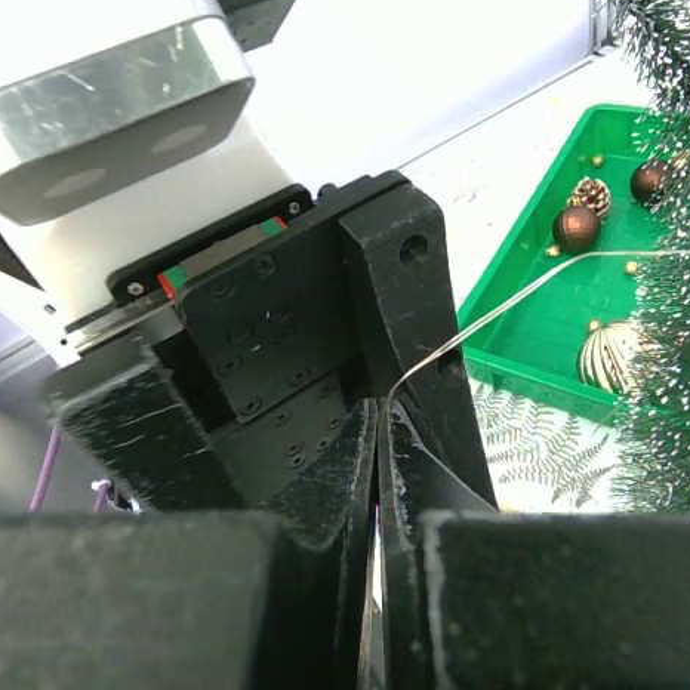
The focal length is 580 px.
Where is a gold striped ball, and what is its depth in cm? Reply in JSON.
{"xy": [613, 354], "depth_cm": 45.1}
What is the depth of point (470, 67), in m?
0.823
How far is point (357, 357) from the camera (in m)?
0.160
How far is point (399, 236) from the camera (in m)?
0.127
